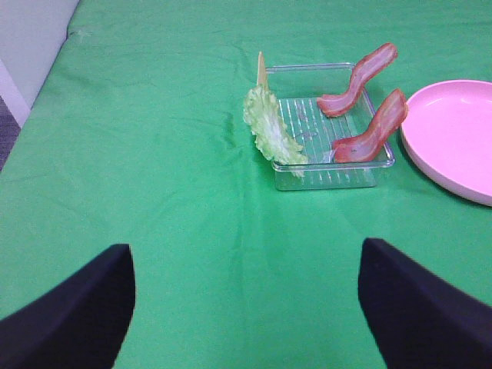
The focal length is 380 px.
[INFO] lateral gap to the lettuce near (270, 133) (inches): right 1.4
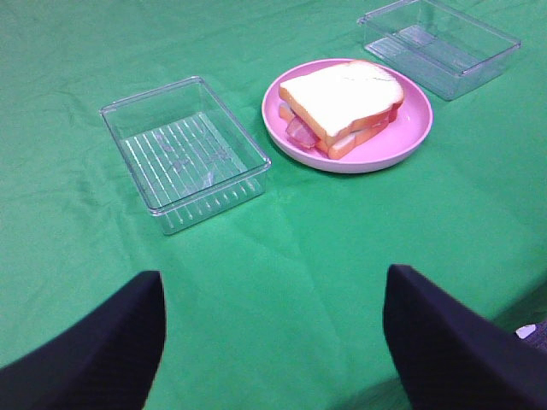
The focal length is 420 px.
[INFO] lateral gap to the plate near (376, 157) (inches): right 5.2
